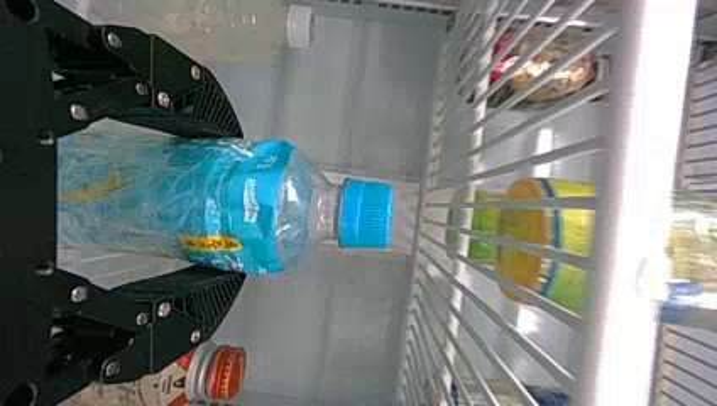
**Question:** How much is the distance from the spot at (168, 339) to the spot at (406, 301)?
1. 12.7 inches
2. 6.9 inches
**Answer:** 1

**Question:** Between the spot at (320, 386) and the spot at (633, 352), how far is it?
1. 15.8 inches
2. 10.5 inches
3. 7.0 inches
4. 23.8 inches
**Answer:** 1

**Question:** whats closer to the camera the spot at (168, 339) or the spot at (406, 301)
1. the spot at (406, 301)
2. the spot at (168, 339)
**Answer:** 2

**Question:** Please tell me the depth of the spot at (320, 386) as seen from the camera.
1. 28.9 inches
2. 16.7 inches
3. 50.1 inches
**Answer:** 2

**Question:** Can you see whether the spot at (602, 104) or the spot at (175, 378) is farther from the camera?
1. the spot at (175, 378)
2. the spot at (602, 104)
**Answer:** 2

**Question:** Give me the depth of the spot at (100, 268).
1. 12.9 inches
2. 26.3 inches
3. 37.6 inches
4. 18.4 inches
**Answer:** 1

